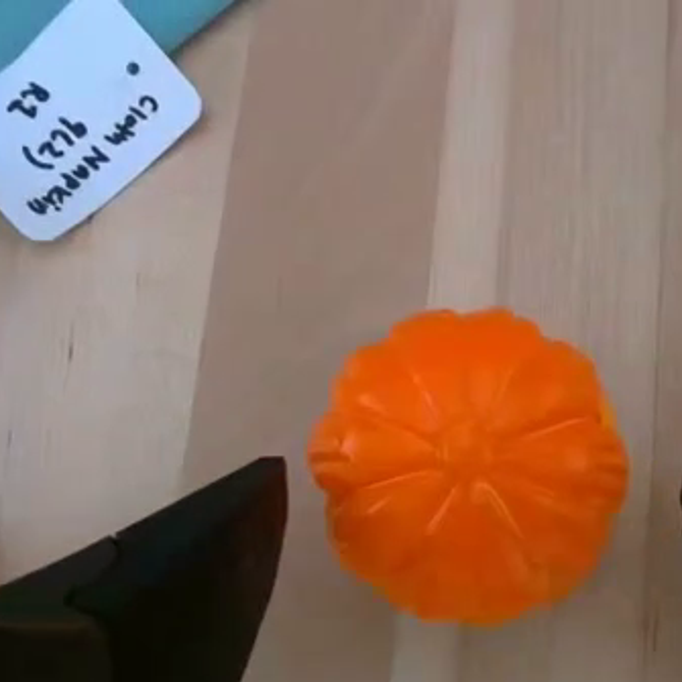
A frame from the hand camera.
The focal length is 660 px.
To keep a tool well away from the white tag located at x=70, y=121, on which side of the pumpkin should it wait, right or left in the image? Right.
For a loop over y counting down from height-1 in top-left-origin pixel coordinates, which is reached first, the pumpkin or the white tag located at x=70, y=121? The pumpkin.
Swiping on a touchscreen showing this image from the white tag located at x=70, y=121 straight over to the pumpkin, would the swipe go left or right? Right.
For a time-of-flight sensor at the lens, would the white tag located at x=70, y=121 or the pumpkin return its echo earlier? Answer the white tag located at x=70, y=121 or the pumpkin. The pumpkin.
